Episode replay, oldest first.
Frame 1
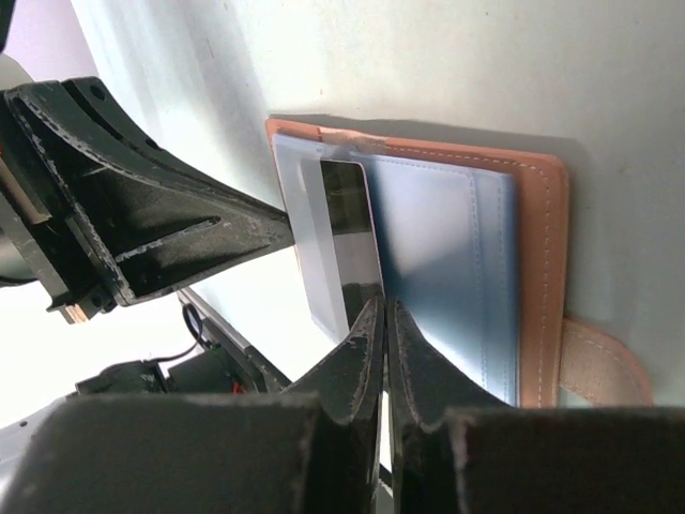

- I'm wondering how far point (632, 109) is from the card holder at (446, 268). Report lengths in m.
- 0.068 metres
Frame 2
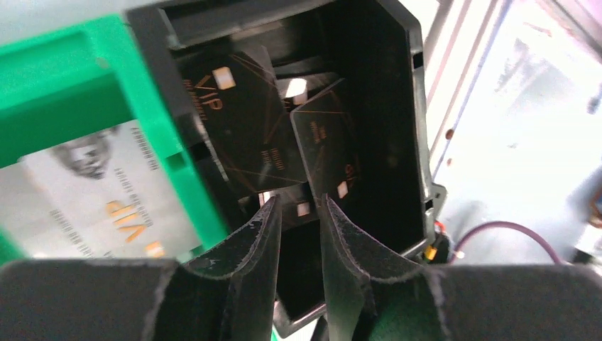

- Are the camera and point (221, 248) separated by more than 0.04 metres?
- yes
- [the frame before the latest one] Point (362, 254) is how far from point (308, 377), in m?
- 0.094 metres
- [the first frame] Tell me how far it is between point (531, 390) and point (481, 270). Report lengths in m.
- 0.037 metres
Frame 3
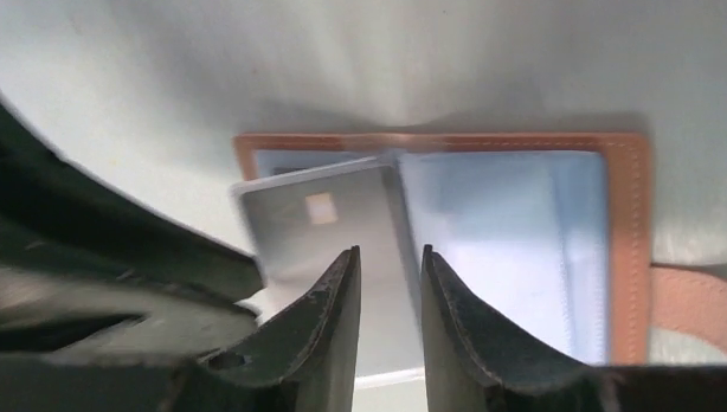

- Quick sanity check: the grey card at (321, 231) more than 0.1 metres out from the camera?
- yes
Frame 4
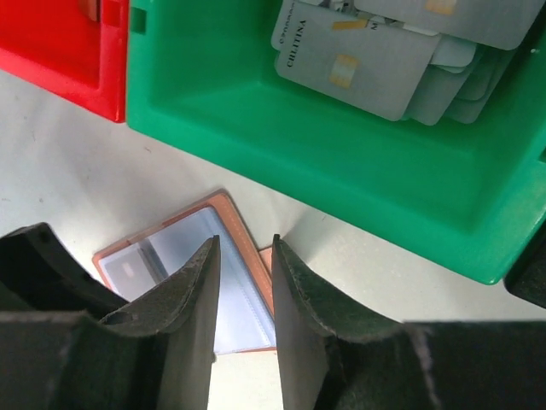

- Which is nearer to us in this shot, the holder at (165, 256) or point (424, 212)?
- point (424, 212)
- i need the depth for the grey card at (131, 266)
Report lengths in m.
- 0.272 metres
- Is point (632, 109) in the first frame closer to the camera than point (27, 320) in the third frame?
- yes
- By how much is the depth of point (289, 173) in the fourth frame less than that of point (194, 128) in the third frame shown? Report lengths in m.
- 0.133 metres
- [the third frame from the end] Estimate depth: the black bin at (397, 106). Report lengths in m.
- 0.168 metres
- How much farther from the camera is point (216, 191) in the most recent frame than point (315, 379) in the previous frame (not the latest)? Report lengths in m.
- 0.148 metres
